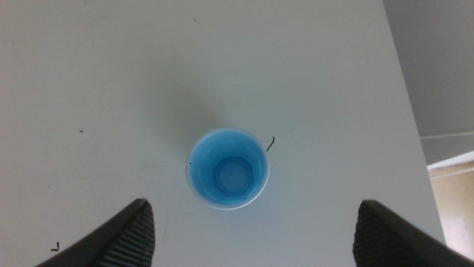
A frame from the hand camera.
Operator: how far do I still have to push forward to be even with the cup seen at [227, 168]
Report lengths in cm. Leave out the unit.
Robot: 23.1
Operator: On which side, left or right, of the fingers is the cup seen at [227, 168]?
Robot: left
